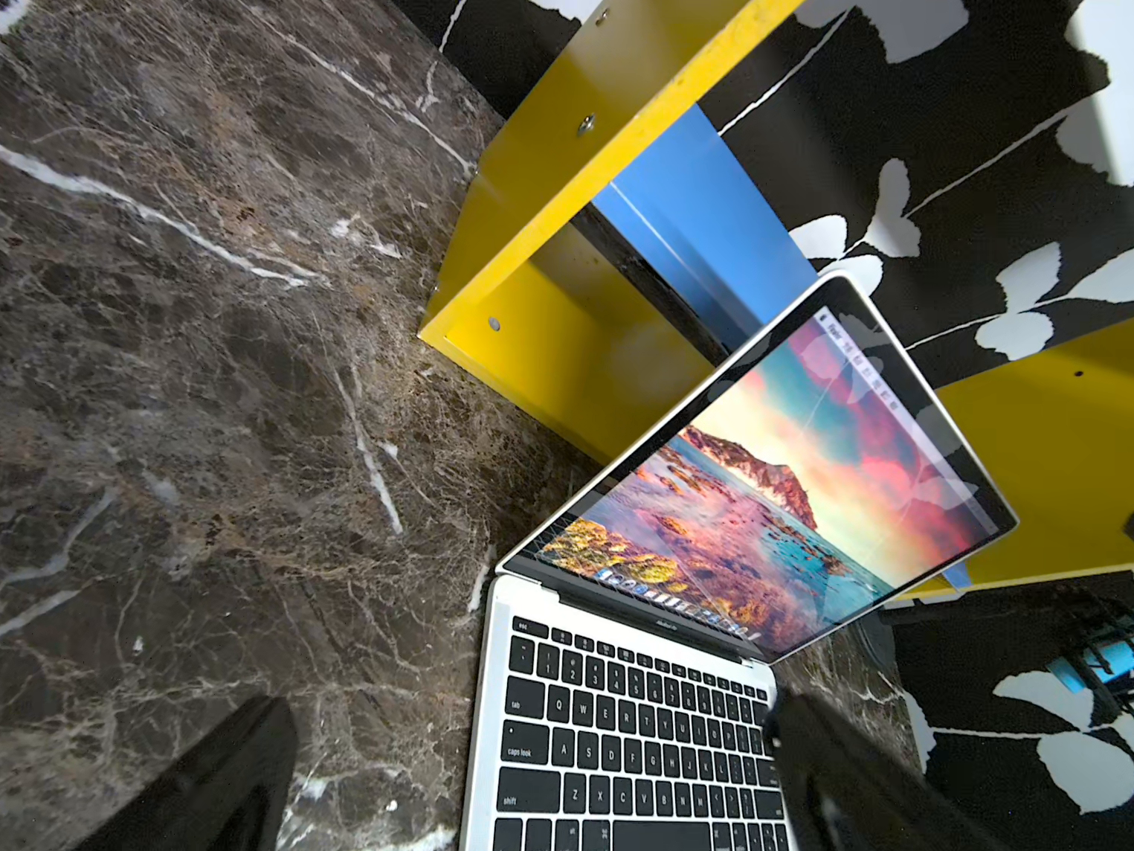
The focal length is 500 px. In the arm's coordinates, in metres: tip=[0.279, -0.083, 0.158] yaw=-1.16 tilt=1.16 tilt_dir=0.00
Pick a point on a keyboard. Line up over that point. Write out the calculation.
Keyboard: pixel (636, 754)
Spot straight below the gripper: (274, 731)
Gap right in the image ≈ 0.207 m
Gap up in the image ≈ -0.010 m
Image right, in the arm's axes = (cos(yaw), sin(yaw)) = (cos(-1.16), sin(-1.16)) = (0.399, -0.917)
Image up, in the arm's axes = (-sin(yaw), cos(yaw)) = (0.917, 0.399)
Move = gap right · image right + gap up · image up = 0.207 · (0.399, -0.917) + (-0.010) · (0.917, 0.399) = (0.073, -0.194) m
Goal = tip + move = (0.279, -0.083) + (0.073, -0.194) = (0.352, -0.277) m
Length of the move = √(0.073² + (-0.194)²) = 0.207 m
Lined up already (within 0.02 m)? 0.207 ≥ 0.02, so no
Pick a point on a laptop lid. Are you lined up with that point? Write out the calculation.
Laptop lid: pixel (804, 491)
Spot straight below the gripper: (274, 731)
Gap right in the image ≈ 0.206 m
Gap up in the image ≈ 0.105 m
Image right, in the arm's axes = (cos(yaw), sin(yaw)) = (cos(-1.16), sin(-1.16)) = (0.399, -0.917)
Image up, in the arm's axes = (-sin(yaw), cos(yaw)) = (0.917, 0.399)
Move = gap right · image right + gap up · image up = 0.206 · (0.399, -0.917) + 0.105 · (0.917, 0.399) = (0.178, -0.147) m
Goal = tip + move = (0.279, -0.083) + (0.178, -0.147) = (0.457, -0.230) m
Length of the move = √(0.178² + (-0.147)²) = 0.231 m
Lined up (within 0.02 m)? 0.231 ≥ 0.02, so no
